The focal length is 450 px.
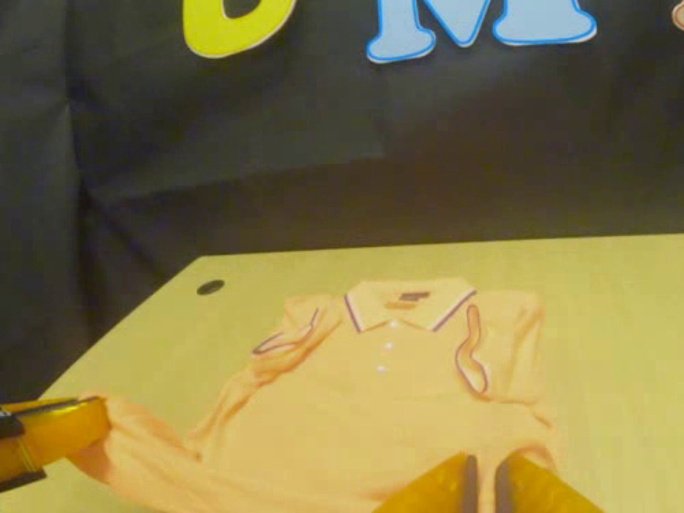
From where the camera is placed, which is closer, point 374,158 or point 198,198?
point 374,158

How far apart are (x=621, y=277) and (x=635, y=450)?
31.8 cm

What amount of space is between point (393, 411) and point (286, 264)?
450 mm

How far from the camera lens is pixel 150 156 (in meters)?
0.864

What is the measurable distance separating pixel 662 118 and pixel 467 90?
307mm

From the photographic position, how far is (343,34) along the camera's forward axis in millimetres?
623

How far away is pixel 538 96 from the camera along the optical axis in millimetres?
556

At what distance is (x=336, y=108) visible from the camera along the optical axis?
682 mm

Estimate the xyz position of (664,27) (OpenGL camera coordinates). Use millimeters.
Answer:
(426, 399, -422)

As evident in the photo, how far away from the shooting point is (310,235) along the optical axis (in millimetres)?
820

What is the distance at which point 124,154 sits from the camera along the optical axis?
88.9 cm

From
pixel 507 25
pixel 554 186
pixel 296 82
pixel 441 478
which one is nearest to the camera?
pixel 441 478

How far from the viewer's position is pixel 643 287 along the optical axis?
465 mm

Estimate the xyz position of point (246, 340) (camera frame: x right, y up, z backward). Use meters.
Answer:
(-0.135, -0.125, -0.578)

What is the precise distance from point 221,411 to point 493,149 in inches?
21.77

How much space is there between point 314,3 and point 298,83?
0.530ft

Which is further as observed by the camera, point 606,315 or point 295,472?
point 606,315

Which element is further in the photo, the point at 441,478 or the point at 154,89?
the point at 154,89

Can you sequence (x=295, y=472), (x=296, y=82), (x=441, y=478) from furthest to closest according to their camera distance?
(x=296, y=82), (x=295, y=472), (x=441, y=478)

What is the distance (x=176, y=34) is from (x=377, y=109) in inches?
18.83

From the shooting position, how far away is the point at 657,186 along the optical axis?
549mm

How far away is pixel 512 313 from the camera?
1.536 ft

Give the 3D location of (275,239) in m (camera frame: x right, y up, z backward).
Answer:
(-0.133, 0.038, -0.853)
